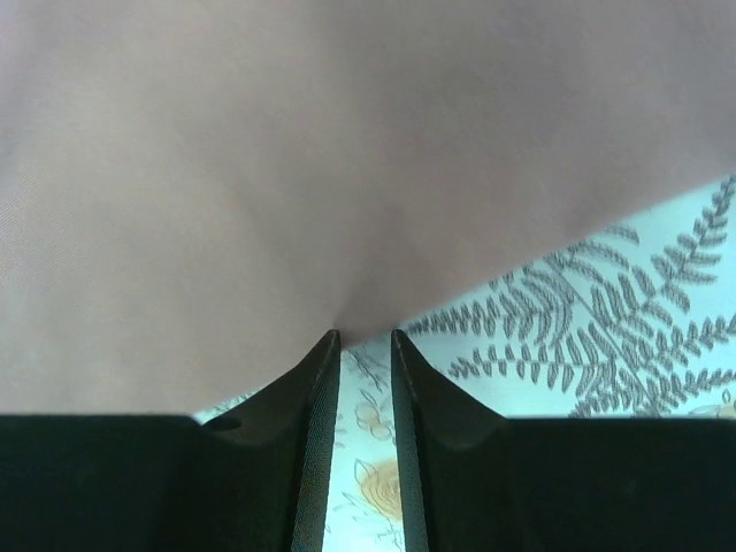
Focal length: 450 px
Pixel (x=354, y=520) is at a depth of 8 inches.
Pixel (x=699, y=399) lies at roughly 6 inches from the camera.
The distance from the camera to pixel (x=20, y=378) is 8 inches.
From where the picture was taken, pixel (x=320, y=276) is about 6 inches away.
